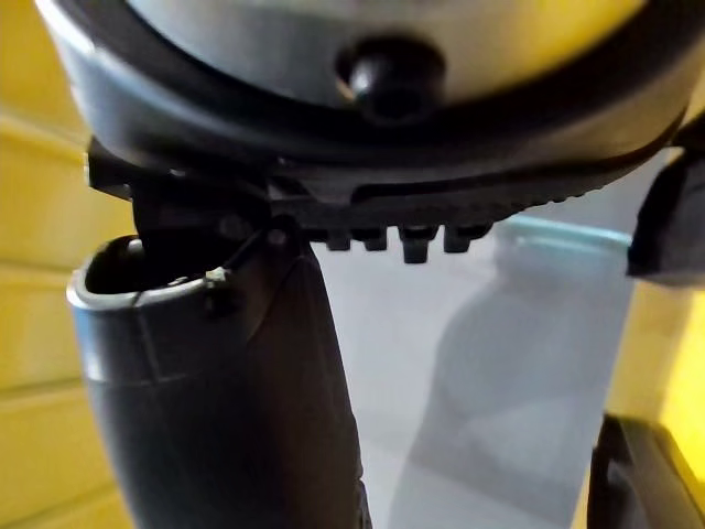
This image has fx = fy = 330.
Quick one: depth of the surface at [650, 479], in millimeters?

About 62 mm.

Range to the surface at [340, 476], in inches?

About 2.8 in.

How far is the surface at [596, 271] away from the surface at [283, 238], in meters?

About 0.164 m.

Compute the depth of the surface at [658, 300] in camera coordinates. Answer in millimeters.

About 85 mm.

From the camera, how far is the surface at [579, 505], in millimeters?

About 109 mm.

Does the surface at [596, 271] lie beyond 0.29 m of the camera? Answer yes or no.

No.

